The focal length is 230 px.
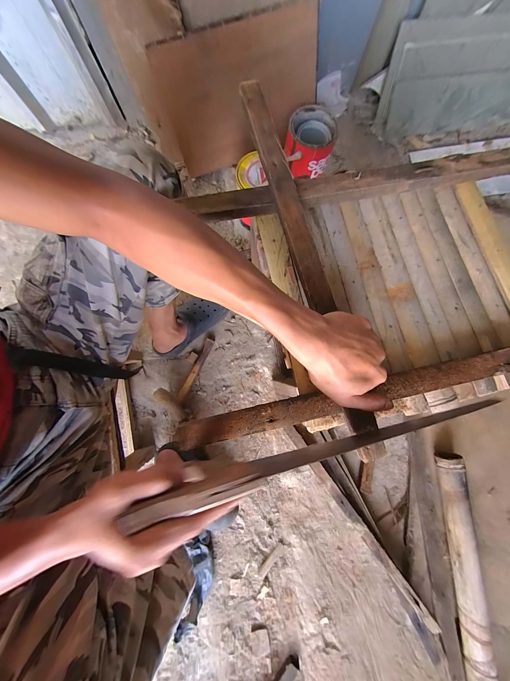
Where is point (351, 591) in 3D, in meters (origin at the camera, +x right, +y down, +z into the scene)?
(0.256, 0.664, 0.617)

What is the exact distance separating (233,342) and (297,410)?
0.486 metres

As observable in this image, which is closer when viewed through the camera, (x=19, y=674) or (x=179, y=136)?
(x=19, y=674)

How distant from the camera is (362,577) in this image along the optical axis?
632mm

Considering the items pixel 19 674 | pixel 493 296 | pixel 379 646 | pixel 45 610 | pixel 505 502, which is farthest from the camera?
pixel 505 502

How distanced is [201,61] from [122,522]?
0.895 meters

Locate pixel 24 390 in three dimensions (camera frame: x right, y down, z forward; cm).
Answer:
(-33.7, 7.2, 33.6)

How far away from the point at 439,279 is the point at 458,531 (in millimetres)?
678

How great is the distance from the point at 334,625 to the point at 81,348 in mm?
911

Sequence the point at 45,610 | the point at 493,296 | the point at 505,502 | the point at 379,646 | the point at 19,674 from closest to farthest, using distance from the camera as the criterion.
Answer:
the point at 19,674
the point at 45,610
the point at 493,296
the point at 379,646
the point at 505,502

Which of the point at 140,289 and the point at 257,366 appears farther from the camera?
the point at 257,366

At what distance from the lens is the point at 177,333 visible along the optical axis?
2.057 ft

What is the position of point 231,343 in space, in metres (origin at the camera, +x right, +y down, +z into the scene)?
(-0.078, 0.009, 0.751)

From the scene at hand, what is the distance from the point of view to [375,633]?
60.5cm

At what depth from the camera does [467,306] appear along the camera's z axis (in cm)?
33.4

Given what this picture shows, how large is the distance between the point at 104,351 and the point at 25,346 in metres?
0.102

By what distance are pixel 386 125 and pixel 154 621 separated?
1.469 m

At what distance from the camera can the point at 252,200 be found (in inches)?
12.85

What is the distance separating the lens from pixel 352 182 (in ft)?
1.086

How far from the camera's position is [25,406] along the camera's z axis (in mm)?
334

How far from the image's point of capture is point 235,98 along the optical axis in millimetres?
609

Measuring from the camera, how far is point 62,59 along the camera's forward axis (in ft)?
2.031

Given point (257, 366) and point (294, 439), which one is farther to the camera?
point (257, 366)
